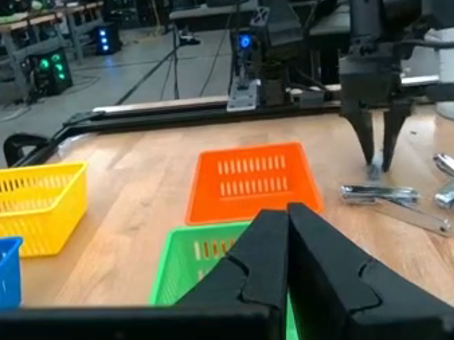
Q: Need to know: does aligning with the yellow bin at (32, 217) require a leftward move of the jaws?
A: yep
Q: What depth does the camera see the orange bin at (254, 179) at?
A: 0.488 m
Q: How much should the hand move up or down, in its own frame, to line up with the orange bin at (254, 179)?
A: down 0.151 m
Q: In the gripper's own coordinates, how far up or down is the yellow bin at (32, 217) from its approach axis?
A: down 0.148 m
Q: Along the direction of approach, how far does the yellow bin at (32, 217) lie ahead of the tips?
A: 0.258 m
